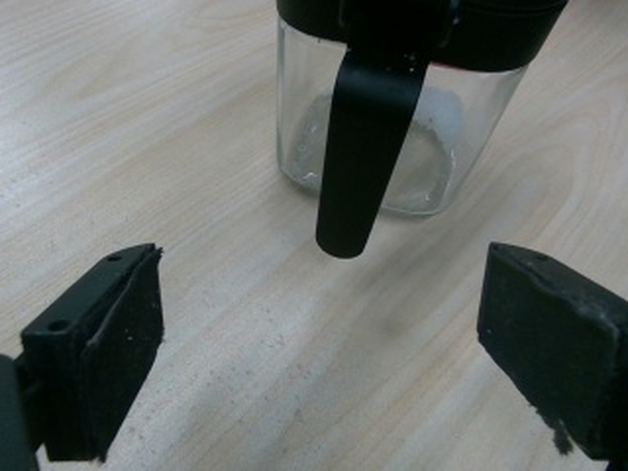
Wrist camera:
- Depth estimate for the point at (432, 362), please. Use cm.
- 13.4 cm
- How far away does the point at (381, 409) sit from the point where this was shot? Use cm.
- 12.5 cm
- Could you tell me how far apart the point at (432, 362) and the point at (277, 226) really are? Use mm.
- 71 mm
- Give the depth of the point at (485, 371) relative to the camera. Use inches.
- 5.2 in
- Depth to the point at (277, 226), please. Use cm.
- 16.0 cm
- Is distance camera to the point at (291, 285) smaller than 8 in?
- yep
